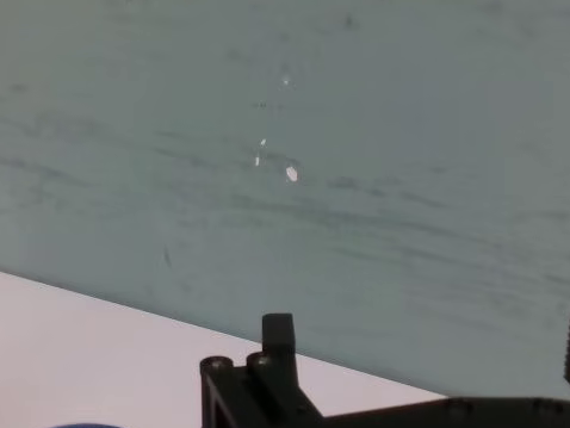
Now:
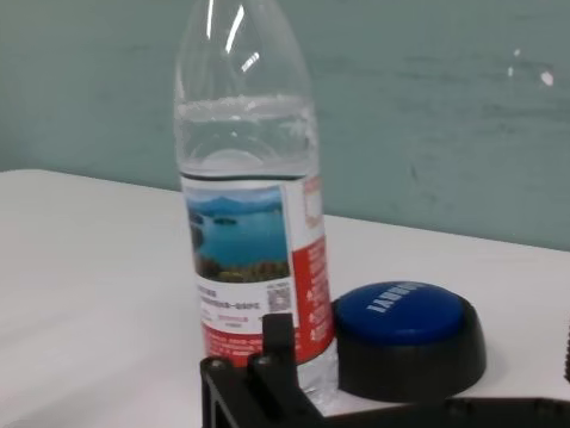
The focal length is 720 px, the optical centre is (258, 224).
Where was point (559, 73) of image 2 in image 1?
[305, 169]
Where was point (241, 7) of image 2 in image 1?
out of view
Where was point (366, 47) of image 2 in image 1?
[117, 114]
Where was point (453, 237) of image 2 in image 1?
[204, 332]
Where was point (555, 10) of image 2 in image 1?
[300, 102]
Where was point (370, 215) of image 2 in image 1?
[124, 296]
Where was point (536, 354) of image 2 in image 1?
out of view
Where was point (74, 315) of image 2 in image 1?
out of view
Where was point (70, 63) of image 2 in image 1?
out of view
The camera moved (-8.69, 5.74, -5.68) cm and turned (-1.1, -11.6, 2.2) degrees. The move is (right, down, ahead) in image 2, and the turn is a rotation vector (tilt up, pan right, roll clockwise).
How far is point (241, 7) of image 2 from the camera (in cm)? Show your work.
Same point in image 1: out of view, so can't triangulate
Depth ≈ 29.7 cm
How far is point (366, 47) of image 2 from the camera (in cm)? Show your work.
Same point in image 1: (117, 114)
Lens distortion: small
With the camera's turn undone = (117, 114) rotated by (1.1, 11.6, -2.2) degrees = (260, 105)
Disparity in x = 260 - 366 = -106 px
Pixels from centre = 260 - 258 = 2 px
Depth = (focal length × move right - pixels from centre × move ahead) / disparity = (720 × (-8.69) - 2 × (-5.68)) / (-106) = (-6256.8 - (-11.36)) / (-106) = -6245.44 / (-106) = 58.9 cm
